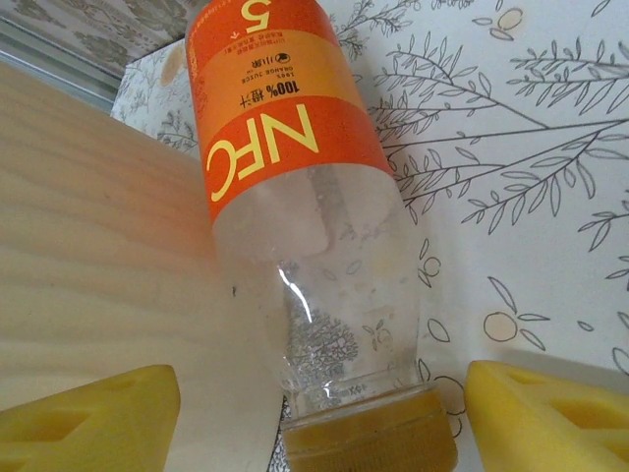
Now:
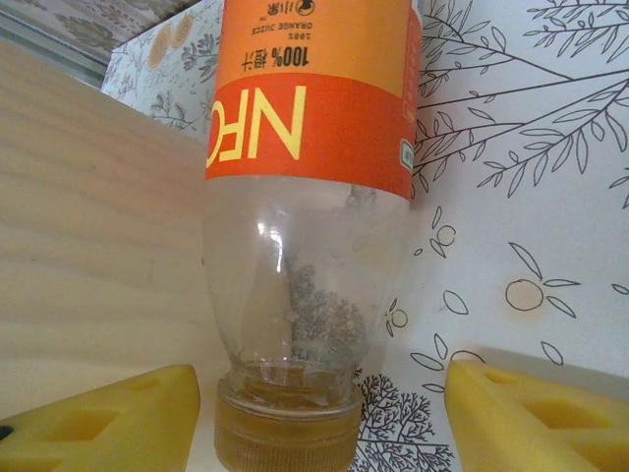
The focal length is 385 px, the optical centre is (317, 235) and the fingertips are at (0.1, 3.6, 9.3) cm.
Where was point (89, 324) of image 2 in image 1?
[103, 343]
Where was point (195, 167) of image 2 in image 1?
[202, 195]
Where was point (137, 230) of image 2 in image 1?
[148, 257]
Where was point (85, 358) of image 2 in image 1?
[98, 375]
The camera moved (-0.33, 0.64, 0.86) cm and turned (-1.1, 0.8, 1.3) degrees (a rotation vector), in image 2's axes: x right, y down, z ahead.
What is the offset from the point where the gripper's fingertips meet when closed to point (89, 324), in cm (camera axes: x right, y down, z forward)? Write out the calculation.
Match in image 1: (103, 343)
Lens distortion: small
Without the rotation = (103, 343) rotated by (1.1, -0.8, -1.3) degrees = (100, 341)
Shift in y = 341 - 324 = 17 px
Pixels from centre = 341 - 235 = 106 px
Depth = (focal length * move down - pixels from centre * move ahead) / shift = (385 * 0.64 - 106 * 0.86) / 17 = (246.4 - 91.16) / 17 = 155.24 / 17 = 9.1 cm
Right of the camera = (x - centre x) * depth / focal length = (89 - 317) * 9.1 / 385 = -5.4 cm
Down from the camera = (y - centre y) * depth / focal length = (324 - 235) * 9.1 / 385 = 2.1 cm
Offset = (right, down, depth) - fingertips = (-5.4, 2.1, 9.1) - (0.1, 3.6, 9.3) = (-5.5, -1.5, -0.2) cm
Between the fingers? no
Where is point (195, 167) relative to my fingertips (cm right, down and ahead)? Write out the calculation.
Match in image 1: (202, 195)
Lens distortion: small
Without the rotation = (202, 195) rotated by (1.1, -0.8, -1.3) degrees = (195, 190)
Shift in y = 190 - 167 = 23 px
Pixels from centre = 190 - 235 = -45 px
Depth = (focal length * move down - pixels from centre * move ahead) / shift = (385 * 0.64 - (-45) * 0.86) / 23 = (246.4 - (-38.7)) / 23 = 285.1 / 23 = 12.4 cm
Right of the camera = (x - centre x) * depth / focal length = (195 - 317) * 12.4 / 385 = -3.9 cm
Down from the camera = (y - centre y) * depth / focal length = (167 - 235) * 12.4 / 385 = -2.2 cm
Offset = (right, down, depth) - fingertips = (-3.9, -2.2, 12.4) - (0.1, 3.6, 9.3) = (-4.0, -5.8, 3.1) cm
Between the fingers? no
